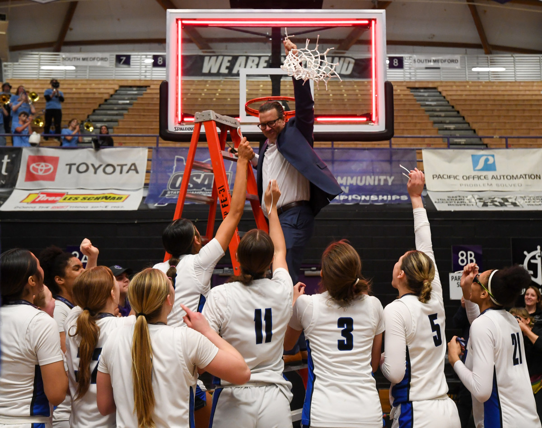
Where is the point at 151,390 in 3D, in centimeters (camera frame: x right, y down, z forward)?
(-53, 78, 231)

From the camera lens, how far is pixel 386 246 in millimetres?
9070

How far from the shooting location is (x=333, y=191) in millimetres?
3811

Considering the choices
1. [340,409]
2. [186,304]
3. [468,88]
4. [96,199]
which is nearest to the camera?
[340,409]

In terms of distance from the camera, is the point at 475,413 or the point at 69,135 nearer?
the point at 475,413

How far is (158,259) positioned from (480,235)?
18.4 ft

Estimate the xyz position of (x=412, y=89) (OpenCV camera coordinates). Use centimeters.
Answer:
(478, -423, 1762)

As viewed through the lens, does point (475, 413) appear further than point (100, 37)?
No

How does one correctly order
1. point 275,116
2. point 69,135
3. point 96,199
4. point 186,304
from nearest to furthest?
point 186,304 → point 275,116 → point 96,199 → point 69,135

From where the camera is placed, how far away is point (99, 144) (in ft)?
32.0

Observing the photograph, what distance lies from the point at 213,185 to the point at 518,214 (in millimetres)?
6623

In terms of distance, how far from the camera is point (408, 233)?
358 inches

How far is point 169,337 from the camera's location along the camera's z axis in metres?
2.38

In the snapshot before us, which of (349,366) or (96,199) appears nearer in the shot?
(349,366)

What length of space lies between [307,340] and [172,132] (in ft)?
9.45

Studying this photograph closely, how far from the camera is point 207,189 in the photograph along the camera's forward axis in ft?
30.3

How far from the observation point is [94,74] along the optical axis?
1933cm

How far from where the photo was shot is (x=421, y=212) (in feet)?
11.2

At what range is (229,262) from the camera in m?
9.02

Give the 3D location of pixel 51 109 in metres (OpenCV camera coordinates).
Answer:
(-5.71, -2.71, 13.56)

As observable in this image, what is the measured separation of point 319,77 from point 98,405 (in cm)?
338

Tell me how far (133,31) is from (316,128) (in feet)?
54.0

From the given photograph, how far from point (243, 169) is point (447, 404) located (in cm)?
182
